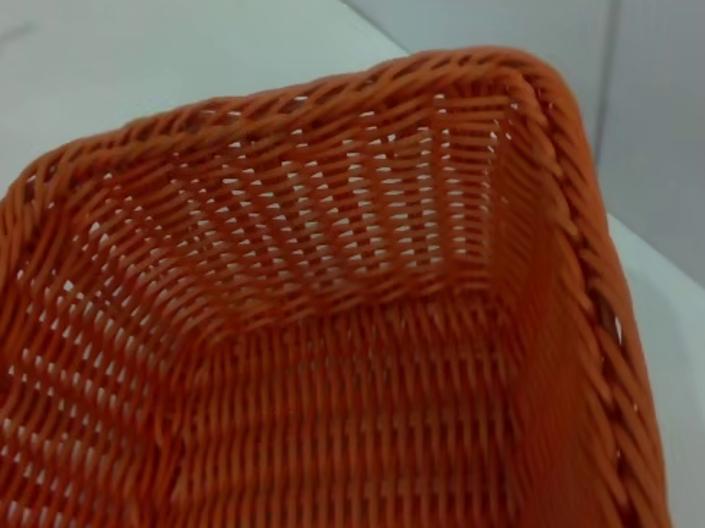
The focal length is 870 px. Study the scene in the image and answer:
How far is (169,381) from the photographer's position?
374 millimetres

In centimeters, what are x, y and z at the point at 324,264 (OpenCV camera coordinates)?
(-1.2, 0.0, 37.2)

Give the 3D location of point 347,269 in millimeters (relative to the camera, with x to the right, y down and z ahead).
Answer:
(-2, 2, 375)

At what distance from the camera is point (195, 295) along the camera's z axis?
37.6 centimetres

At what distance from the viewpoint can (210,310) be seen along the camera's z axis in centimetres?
38.3

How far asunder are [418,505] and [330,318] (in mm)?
100

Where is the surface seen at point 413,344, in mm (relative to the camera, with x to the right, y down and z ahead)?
(26, 34, 370)

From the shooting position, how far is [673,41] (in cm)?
31.4

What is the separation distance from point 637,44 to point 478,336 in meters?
0.13

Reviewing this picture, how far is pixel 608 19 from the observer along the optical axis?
1.106 feet

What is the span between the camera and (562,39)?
1.205 ft

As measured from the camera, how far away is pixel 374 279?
378 millimetres

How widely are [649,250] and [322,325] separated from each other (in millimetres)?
150

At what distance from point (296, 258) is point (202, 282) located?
41 millimetres

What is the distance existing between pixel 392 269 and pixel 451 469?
9.1 cm

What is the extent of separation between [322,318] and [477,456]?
0.10 m

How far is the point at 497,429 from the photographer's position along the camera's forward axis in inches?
13.13

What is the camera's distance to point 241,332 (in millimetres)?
390
